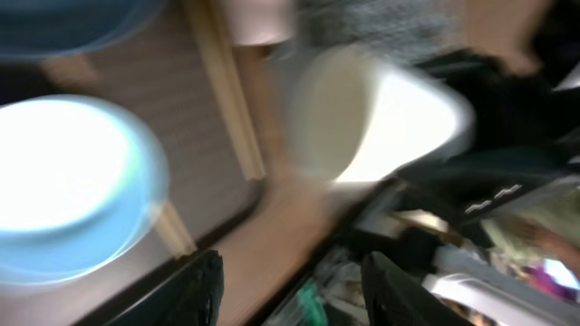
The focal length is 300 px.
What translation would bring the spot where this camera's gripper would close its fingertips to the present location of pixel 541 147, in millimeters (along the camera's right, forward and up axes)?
(141, 69, 43)

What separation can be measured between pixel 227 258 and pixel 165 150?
5.92 inches

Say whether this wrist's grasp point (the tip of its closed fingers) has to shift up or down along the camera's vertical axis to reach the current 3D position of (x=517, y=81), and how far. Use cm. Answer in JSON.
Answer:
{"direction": "up", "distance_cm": 8.5}

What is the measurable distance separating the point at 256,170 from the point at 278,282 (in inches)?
6.78

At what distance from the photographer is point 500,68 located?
18.8cm

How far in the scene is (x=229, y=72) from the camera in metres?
0.336

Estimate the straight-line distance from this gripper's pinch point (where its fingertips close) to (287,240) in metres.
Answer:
0.348

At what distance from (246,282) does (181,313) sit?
0.338 m

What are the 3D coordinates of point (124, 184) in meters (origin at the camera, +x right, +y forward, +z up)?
(-0.144, 0.250, -0.018)

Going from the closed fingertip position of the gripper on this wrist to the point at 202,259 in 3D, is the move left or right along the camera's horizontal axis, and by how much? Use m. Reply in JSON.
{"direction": "left", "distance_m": 0.025}

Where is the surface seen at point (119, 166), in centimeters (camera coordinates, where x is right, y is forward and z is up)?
(-14.9, 25.1, -0.2)

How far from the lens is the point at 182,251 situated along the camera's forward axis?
0.307m

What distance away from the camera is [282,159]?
1.358ft

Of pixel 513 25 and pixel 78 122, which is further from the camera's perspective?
pixel 513 25

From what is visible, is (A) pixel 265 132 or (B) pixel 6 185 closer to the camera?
(B) pixel 6 185

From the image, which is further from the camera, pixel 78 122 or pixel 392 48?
pixel 392 48

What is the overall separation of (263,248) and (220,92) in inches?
8.27

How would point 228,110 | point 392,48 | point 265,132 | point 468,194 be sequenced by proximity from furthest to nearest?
point 392,48 → point 265,132 → point 228,110 → point 468,194

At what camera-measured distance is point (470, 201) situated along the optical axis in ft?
0.568

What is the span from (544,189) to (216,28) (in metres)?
0.316

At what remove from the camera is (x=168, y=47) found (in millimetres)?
283

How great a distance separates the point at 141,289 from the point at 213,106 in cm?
19.7

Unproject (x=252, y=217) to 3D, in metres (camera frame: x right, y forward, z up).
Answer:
(-0.051, 0.375, -0.069)

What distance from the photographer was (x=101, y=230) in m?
0.234

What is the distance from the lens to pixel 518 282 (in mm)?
379

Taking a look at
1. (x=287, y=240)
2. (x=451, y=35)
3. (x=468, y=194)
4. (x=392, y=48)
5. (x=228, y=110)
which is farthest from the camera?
(x=451, y=35)

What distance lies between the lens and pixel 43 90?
216 mm
